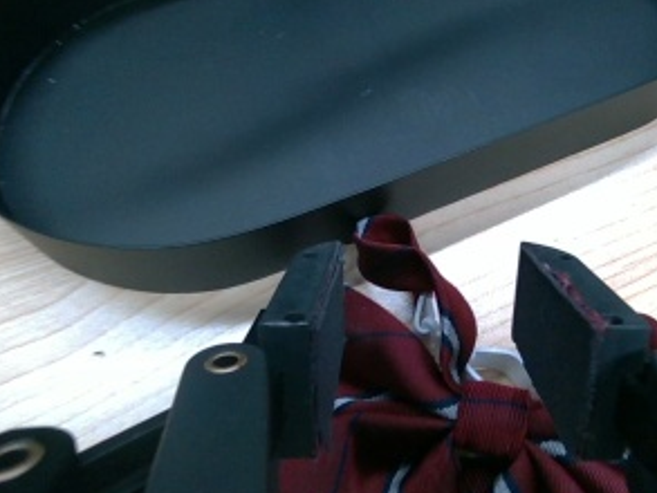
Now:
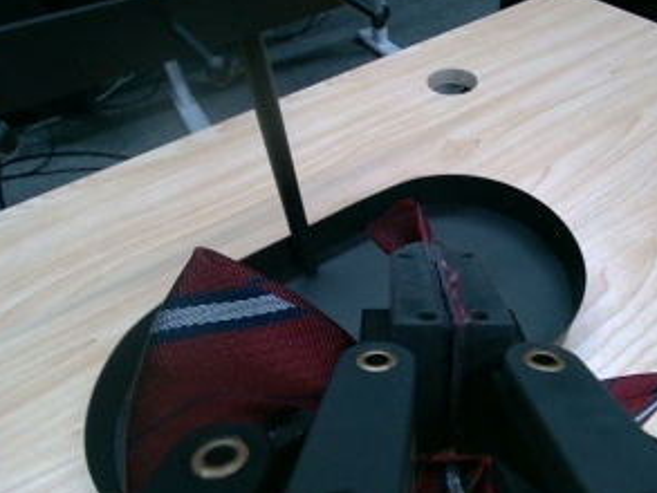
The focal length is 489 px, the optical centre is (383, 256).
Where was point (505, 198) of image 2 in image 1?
out of view
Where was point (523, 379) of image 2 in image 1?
on the gripper
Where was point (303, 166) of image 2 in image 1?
out of view
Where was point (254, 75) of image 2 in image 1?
out of view
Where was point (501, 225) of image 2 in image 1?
out of view
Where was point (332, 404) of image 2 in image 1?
on the gripper
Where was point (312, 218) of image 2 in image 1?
out of view
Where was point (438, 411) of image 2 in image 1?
on the gripper
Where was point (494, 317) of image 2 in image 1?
on the gripper
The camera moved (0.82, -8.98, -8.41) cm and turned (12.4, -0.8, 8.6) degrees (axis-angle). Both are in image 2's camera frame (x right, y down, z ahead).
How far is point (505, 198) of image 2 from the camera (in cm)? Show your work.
In image 1: out of view, so can't triangulate
Estimated depth ≈ 34.4 cm
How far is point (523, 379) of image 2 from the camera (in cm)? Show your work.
In image 1: it moves with the camera, so can't triangulate
Estimated depth ≈ 6.8 cm
